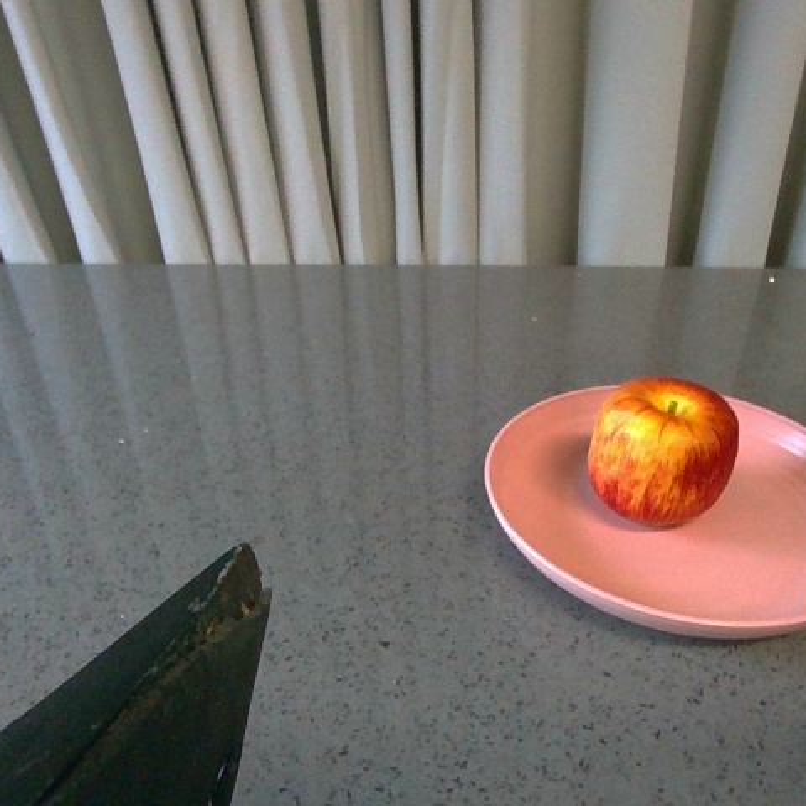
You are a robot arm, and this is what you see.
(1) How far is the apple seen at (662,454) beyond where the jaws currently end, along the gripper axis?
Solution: 17.4 centimeters
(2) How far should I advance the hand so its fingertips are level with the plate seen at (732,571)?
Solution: 15.5 centimeters
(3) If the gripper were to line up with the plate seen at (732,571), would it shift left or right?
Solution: Right
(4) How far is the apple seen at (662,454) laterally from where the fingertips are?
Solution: Right: 7.8 centimeters
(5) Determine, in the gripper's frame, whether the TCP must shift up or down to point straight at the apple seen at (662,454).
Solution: Down
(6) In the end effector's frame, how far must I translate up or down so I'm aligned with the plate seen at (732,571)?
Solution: Down: 15.1 centimeters
